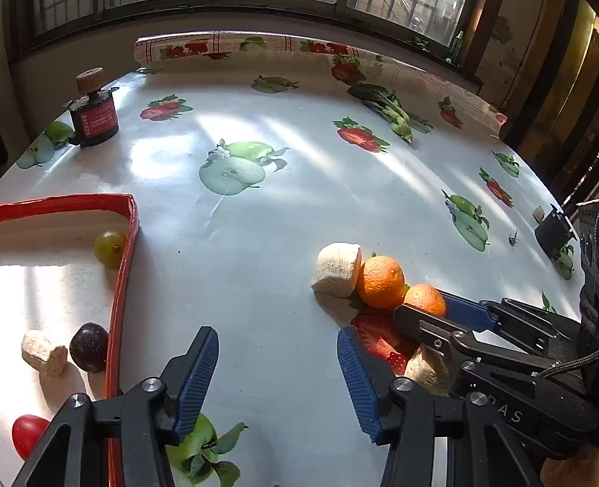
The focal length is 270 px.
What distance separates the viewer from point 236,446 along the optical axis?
0.110 metres

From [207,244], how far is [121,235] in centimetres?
6.2

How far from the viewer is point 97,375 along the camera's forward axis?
10.8cm

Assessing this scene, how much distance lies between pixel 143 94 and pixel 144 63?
91 mm

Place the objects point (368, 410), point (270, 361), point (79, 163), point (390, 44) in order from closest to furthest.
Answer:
point (368, 410), point (270, 361), point (79, 163), point (390, 44)

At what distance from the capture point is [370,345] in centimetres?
16.3

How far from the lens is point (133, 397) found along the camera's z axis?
0.061 m

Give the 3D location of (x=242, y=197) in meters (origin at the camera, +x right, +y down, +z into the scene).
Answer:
(-0.048, -0.039, 0.221)

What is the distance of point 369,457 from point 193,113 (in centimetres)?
39.1

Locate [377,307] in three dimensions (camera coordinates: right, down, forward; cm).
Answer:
(5.3, 4.2, 17.1)

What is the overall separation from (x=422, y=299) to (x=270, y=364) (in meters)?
0.103

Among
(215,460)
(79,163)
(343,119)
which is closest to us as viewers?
(215,460)

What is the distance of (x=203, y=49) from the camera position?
14.05 inches

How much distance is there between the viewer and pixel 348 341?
0.104 meters

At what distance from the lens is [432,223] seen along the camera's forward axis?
0.254m

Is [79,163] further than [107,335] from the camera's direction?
Yes

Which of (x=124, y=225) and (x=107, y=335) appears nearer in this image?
(x=107, y=335)

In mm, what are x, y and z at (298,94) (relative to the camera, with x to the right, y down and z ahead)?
(3, -245, 397)

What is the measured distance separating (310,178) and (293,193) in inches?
1.16

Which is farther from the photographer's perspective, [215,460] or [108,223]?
[108,223]

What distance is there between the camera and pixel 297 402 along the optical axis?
0.132 metres

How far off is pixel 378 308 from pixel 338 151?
0.194 meters

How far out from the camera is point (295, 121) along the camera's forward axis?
0.326 m
